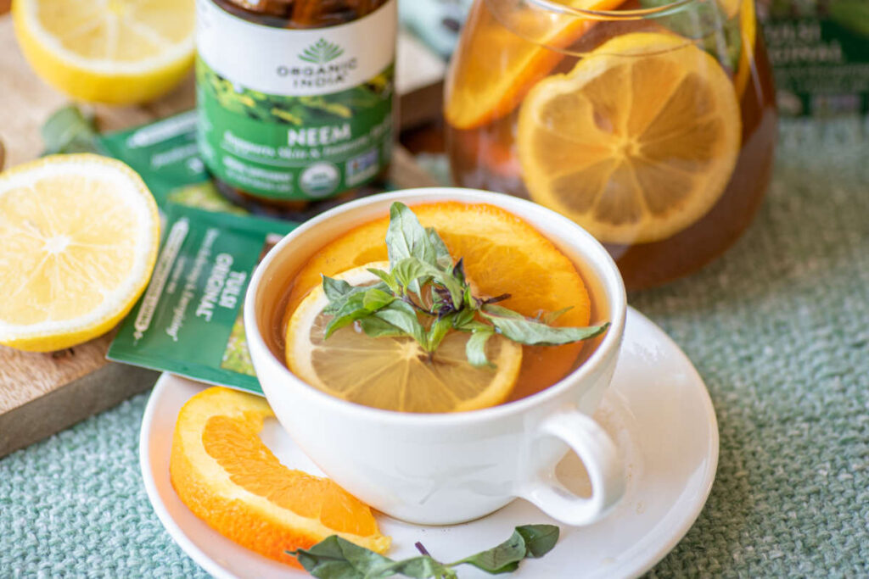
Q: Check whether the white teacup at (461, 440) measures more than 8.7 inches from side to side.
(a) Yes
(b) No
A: (b)
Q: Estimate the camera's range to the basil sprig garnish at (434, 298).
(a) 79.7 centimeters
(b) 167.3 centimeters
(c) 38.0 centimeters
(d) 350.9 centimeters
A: (c)
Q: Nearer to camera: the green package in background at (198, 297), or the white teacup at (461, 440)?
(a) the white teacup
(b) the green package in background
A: (a)
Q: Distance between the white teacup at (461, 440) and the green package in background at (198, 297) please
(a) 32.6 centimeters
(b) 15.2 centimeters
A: (b)
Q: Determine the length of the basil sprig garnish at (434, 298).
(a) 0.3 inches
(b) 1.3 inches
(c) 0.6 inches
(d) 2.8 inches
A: (d)
